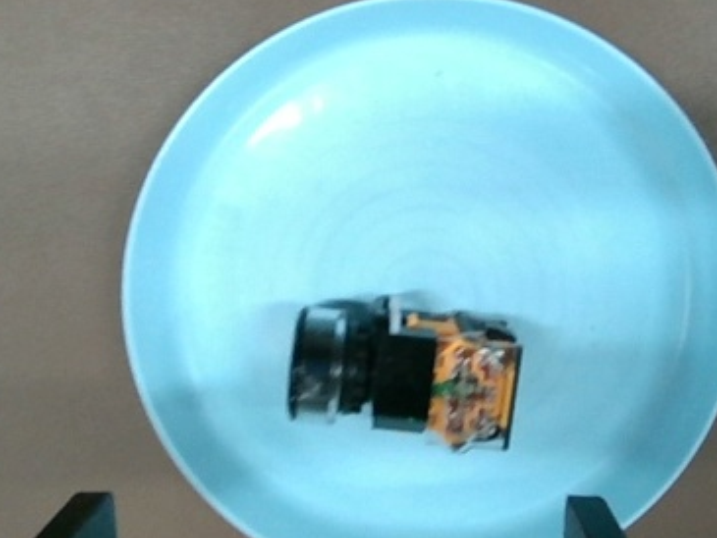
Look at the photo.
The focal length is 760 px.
Which is nearest the camera out of the spot at [619, 136] and the spot at [2, 472]? Tell me briefly.
Answer: The spot at [619, 136] is the nearer one.
Tell me the distance from the viewpoint to the orange switch near [433, 383]. Tell me briefly.
Answer: It's about 21.9 cm away.
Camera-to-blue plate near [619, 165] range? Tell me briefly.
Answer: Roughly 22.8 cm.
Determine the distance from the spot at [242, 334] to the blue plate near [619, 165]. Tell me briefly.
Answer: Close to 13.0 cm.
Give me the depth of the spot at [354, 521]. Tell me briefly.
Answer: The camera is 25.6 cm from the spot at [354, 521].
